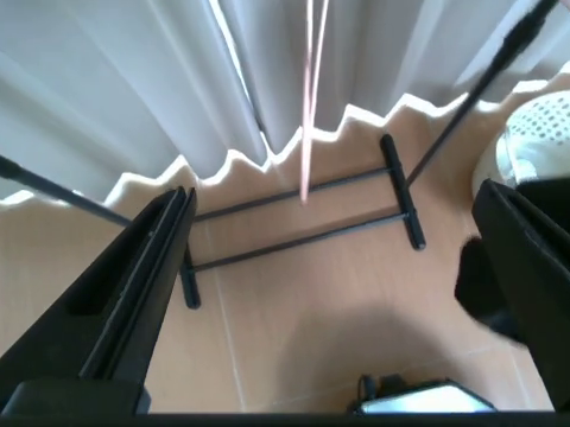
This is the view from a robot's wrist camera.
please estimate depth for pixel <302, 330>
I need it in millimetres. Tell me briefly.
The range from the camera to pixel <302, 330> is 1208mm.
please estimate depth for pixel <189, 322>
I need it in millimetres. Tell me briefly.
Pixel <189, 322> has a depth from the camera of 1247mm.
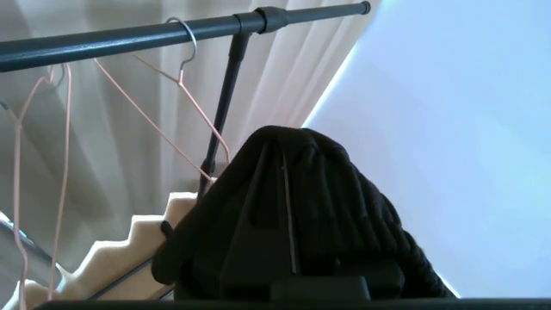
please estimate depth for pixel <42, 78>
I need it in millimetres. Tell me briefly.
The range from the camera to pixel <42, 78> is 514mm.
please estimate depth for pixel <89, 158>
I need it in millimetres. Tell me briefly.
Pixel <89, 158> has a depth from the camera of 746mm.
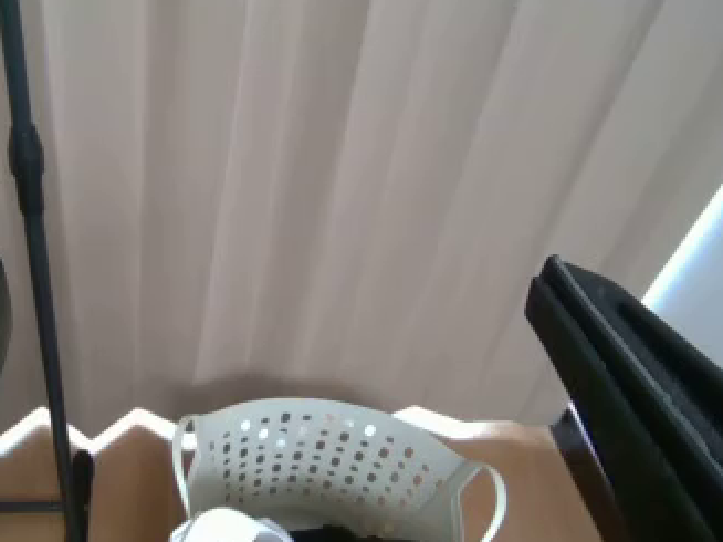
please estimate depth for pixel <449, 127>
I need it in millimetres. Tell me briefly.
The range from the camera to pixel <449, 127> is 1060mm.
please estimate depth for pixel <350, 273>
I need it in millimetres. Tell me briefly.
Pixel <350, 273> has a depth from the camera of 1206mm.
